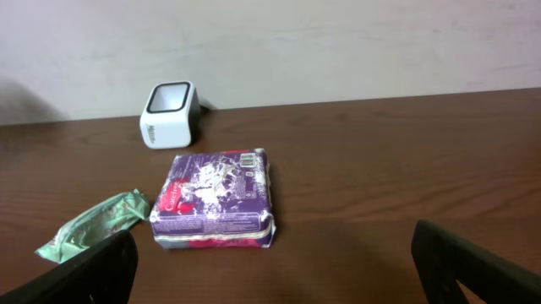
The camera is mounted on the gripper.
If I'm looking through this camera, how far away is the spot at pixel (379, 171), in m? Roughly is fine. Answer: 0.38 m
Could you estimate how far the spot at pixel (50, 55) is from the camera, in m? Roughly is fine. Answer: 0.57 m
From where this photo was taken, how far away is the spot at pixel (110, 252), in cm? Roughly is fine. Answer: 8 cm
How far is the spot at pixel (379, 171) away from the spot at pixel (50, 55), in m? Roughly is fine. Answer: 0.68 m
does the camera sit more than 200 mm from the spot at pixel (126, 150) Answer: Yep
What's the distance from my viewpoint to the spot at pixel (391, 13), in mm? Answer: 495 mm
